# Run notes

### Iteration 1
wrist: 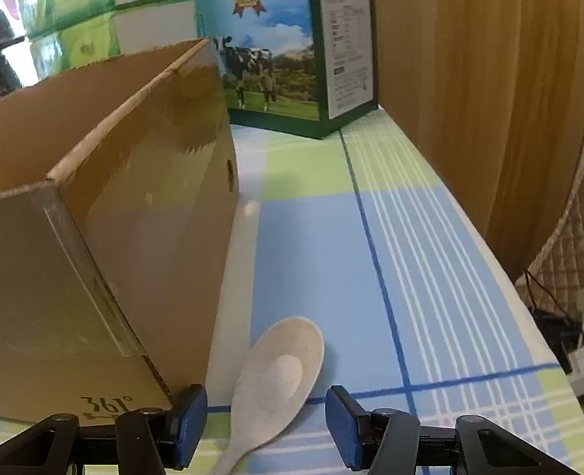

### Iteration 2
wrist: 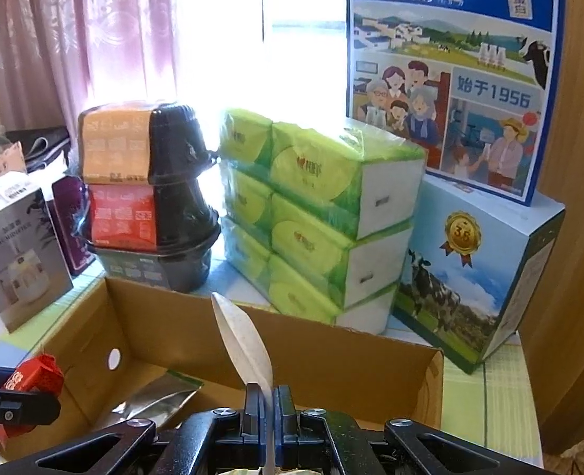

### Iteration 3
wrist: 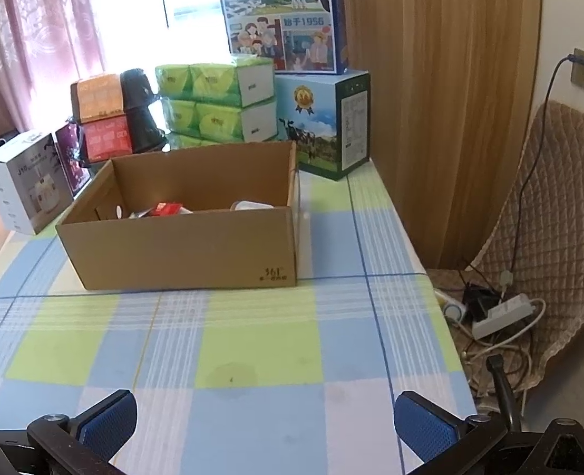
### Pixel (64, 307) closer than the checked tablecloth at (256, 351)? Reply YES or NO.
NO

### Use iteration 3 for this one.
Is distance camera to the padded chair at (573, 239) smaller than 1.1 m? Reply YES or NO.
YES

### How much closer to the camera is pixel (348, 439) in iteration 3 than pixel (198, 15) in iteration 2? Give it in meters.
0.847 m

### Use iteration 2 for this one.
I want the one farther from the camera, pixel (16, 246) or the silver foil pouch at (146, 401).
Pixel (16, 246)

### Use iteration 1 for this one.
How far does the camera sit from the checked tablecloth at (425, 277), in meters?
Around 0.228 m

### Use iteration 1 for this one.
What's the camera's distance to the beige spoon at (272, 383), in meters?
Around 0.167 m

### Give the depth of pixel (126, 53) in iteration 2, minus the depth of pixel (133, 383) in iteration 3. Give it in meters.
0.848 m

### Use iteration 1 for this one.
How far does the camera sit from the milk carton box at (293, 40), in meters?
Around 0.342 m

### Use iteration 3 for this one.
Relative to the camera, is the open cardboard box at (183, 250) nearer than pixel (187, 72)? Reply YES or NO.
YES

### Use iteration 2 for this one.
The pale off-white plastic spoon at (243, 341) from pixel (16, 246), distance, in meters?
Around 0.470 m

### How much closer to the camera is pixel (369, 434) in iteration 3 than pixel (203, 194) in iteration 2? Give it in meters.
0.160 m

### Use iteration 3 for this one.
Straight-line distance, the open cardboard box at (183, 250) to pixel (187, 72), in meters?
Around 0.408 m

